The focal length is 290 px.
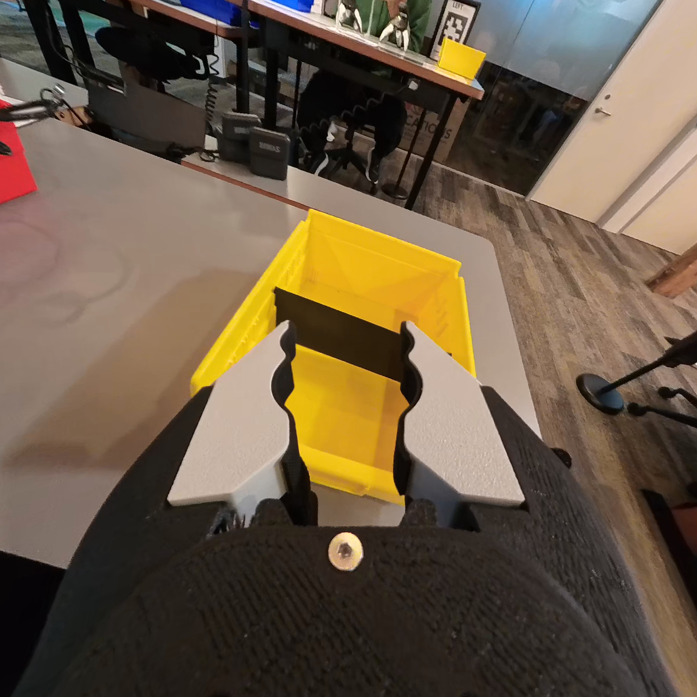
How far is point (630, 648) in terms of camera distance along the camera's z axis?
1.69 inches

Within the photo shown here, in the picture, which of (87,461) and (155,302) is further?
(155,302)

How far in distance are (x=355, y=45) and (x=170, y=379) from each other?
168.9cm

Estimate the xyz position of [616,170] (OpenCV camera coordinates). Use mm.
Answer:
(2911, -1933, 3175)

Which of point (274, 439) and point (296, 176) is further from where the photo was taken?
point (296, 176)

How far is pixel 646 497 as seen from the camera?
1.240 m

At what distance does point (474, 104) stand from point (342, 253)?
3872 mm

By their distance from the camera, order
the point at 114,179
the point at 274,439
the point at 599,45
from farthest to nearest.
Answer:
the point at 599,45 > the point at 114,179 > the point at 274,439

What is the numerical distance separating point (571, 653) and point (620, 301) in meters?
3.249

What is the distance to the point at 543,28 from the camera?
101.80 inches

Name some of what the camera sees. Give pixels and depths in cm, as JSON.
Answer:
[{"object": "black divider", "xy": [339, 331], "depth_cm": 32.3}, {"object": "yellow bin", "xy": [377, 271], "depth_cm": 41.4}, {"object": "grey table", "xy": [132, 264], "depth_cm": 37.9}]

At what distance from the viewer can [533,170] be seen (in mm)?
3361

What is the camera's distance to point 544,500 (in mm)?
61

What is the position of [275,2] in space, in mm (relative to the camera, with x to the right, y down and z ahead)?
(-367, -1745, 1474)

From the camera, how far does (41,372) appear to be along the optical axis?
0.269 meters

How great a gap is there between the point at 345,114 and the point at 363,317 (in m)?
1.571

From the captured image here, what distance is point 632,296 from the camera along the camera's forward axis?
2.502 m

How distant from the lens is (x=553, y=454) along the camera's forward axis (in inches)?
2.80
